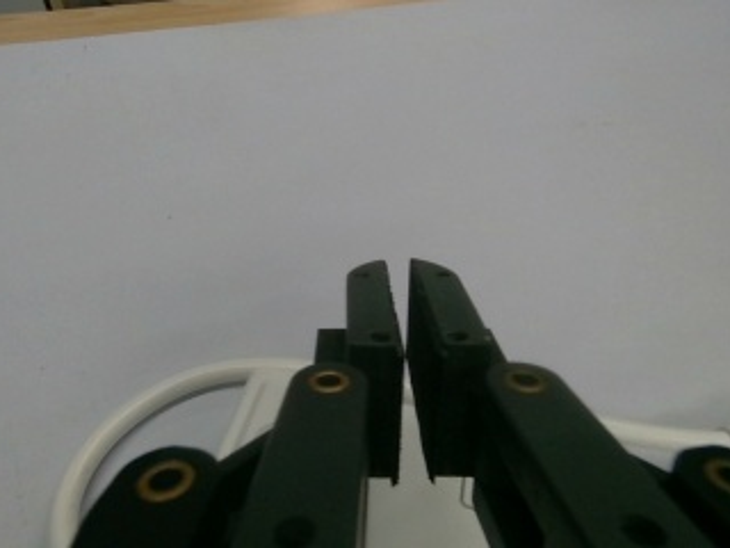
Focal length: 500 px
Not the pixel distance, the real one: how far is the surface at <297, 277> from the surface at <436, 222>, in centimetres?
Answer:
7.0 centimetres.
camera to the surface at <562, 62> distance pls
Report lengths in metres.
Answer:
0.341 metres.
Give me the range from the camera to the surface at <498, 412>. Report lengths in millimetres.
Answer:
67 millimetres.
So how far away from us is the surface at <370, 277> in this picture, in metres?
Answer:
0.100 metres.
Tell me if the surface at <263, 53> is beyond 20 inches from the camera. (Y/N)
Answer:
N.
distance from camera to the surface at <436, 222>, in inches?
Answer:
8.8 inches.
